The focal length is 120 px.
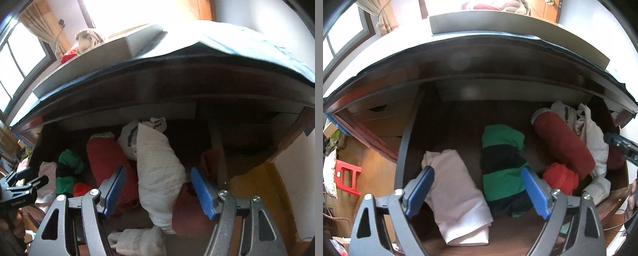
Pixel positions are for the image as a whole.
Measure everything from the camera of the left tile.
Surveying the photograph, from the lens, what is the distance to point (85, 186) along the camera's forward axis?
0.168 meters

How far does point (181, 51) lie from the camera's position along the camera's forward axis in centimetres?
9.1

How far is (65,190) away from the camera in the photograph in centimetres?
16.8

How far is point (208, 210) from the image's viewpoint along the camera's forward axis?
63mm

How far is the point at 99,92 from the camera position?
131 mm

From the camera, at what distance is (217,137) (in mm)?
135

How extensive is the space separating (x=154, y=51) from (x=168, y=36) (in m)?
0.115

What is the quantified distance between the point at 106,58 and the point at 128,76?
0.047 meters

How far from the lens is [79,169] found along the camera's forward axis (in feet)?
0.700

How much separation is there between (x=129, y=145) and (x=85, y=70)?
5.79 inches

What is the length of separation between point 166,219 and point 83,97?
0.184 m

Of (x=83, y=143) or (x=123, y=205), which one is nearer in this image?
(x=123, y=205)

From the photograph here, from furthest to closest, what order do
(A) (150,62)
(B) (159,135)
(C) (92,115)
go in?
(C) (92,115)
(B) (159,135)
(A) (150,62)

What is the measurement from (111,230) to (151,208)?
9.6cm

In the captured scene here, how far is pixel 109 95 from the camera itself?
0.442 feet

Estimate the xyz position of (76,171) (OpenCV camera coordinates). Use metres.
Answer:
(-0.173, 0.089, 0.208)

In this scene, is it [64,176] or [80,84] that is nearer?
[80,84]

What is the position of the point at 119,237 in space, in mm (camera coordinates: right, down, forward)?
(-53, 151, 113)

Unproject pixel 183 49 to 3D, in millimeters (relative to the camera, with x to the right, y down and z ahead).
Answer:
(22, -69, 91)

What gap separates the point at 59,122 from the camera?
0.283 m

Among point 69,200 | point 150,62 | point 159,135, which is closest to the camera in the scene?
point 69,200

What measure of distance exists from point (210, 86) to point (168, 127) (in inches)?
5.39

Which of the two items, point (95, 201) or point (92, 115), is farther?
point (92, 115)
